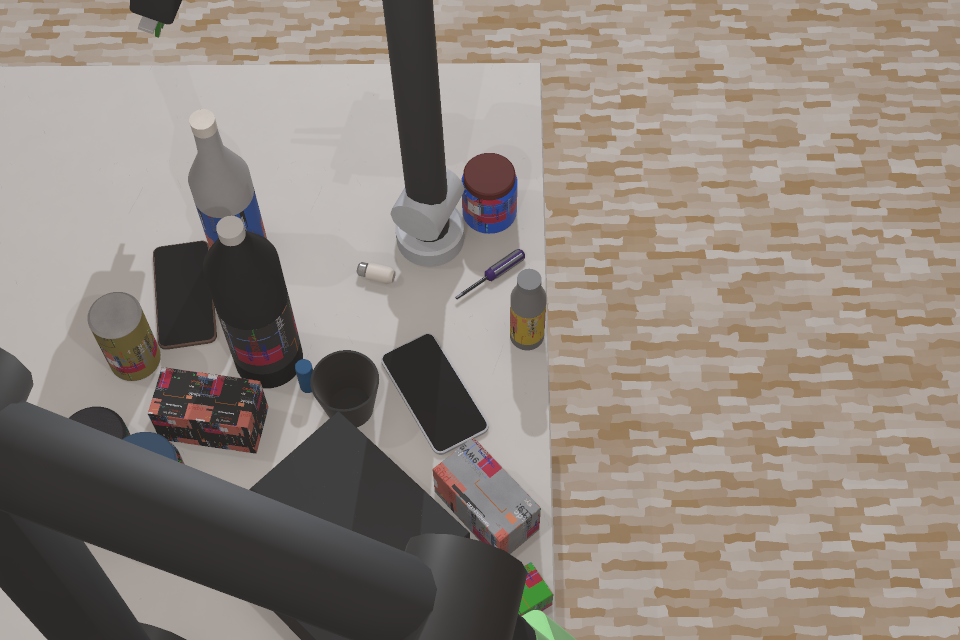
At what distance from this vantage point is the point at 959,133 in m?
2.87

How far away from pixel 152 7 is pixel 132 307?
0.36 meters

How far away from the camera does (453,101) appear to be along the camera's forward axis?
2.04 meters

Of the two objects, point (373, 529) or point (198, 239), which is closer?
point (373, 529)

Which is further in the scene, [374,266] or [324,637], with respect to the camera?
[374,266]

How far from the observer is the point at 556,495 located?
2499 mm

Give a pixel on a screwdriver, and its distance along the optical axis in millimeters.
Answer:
(498, 269), 1887 millimeters

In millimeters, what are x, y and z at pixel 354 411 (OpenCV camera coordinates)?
(-152, 111, 1730)

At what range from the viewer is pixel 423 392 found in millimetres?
1809

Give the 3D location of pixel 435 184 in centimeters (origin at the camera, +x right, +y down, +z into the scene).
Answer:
(-5.6, -16.9, 177.9)

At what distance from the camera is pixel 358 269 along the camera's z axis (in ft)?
6.19

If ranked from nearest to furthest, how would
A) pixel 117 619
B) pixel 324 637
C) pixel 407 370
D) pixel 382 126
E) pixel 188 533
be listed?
pixel 188 533, pixel 117 619, pixel 324 637, pixel 407 370, pixel 382 126

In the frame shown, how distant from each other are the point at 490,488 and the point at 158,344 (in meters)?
0.50

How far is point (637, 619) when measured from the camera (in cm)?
238.8

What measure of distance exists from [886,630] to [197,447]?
124.1 centimetres

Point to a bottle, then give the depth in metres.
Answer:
(252, 304), 1.639 metres

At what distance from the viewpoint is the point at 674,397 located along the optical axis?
8.496ft

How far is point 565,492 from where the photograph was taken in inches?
98.47

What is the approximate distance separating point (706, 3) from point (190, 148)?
1435 millimetres
